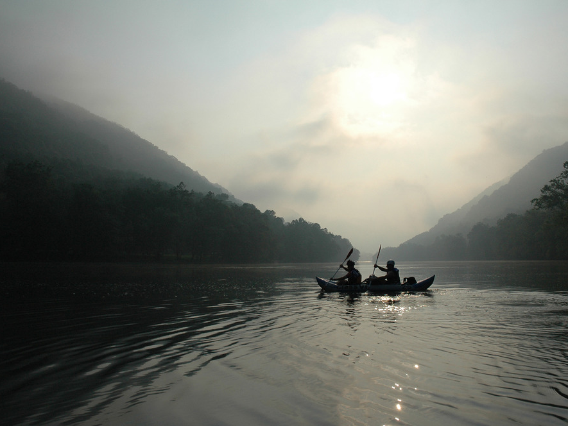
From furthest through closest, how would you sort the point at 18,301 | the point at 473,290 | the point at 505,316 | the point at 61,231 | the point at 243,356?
the point at 61,231, the point at 473,290, the point at 18,301, the point at 505,316, the point at 243,356

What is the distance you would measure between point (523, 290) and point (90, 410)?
24.6 metres

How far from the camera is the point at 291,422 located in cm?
478

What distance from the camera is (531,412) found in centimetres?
508

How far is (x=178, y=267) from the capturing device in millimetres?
66746

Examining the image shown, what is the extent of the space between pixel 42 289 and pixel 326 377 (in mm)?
21396

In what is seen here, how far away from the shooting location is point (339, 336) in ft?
33.6

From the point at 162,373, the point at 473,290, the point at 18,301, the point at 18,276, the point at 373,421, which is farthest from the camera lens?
the point at 18,276

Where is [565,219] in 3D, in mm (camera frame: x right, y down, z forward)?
(44760, 1101, 61778)

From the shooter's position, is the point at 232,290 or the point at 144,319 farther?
the point at 232,290

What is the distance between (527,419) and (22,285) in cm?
2716

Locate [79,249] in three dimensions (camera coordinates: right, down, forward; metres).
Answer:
(-39.07, 6.97, 73.93)

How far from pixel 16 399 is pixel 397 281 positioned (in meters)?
22.3

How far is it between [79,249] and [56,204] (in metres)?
9.83

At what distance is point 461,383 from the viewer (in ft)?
20.6

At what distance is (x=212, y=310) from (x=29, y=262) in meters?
62.3

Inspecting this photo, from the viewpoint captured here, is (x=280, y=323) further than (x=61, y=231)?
No

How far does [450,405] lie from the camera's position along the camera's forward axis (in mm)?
5358

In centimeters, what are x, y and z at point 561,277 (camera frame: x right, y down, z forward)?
(2438, 569, 3411)

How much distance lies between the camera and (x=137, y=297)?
63.1 feet

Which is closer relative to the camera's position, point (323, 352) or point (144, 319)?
point (323, 352)

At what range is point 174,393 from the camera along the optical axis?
584 cm

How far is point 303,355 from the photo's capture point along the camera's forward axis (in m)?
8.23
